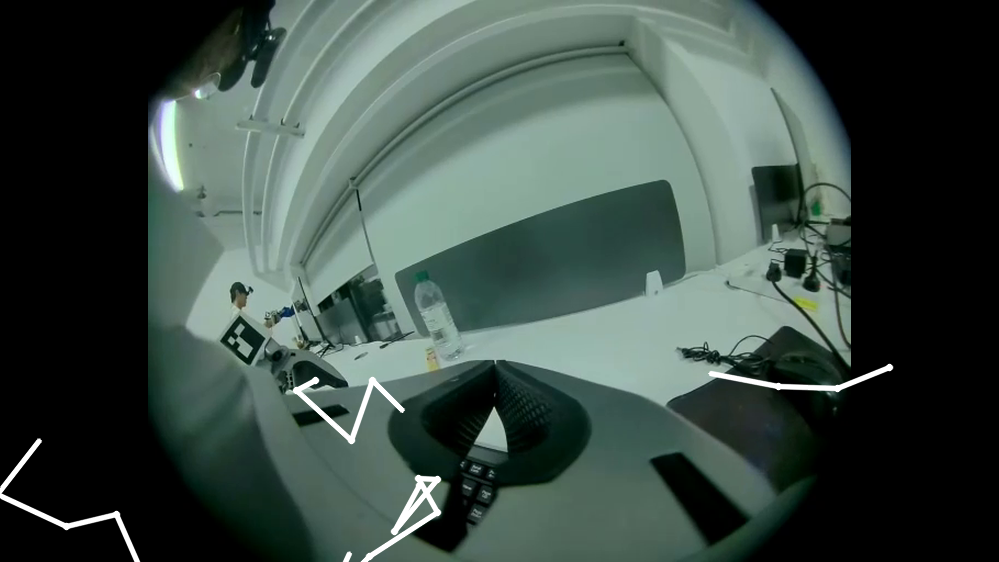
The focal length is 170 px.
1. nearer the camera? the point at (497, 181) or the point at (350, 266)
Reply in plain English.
Of the point at (350, 266) and the point at (497, 181), the one nearer the lens is the point at (497, 181).
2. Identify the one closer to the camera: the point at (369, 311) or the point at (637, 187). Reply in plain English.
For the point at (369, 311) versus the point at (637, 187), closer to the camera is the point at (637, 187).
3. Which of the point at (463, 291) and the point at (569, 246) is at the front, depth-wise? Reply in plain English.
Out of the point at (463, 291) and the point at (569, 246), closest to the camera is the point at (569, 246).
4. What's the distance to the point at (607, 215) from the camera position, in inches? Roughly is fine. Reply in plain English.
The scene depth at the point at (607, 215) is 12 inches.
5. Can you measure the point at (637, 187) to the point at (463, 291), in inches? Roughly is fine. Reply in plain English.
The vector from the point at (637, 187) to the point at (463, 291) has a length of 19 inches.
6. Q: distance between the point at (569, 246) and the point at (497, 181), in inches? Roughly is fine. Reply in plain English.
The point at (569, 246) and the point at (497, 181) are 18 inches apart.
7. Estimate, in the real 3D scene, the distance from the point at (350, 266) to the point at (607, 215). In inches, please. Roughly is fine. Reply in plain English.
The actual distance between the point at (350, 266) and the point at (607, 215) is close to 62 inches.
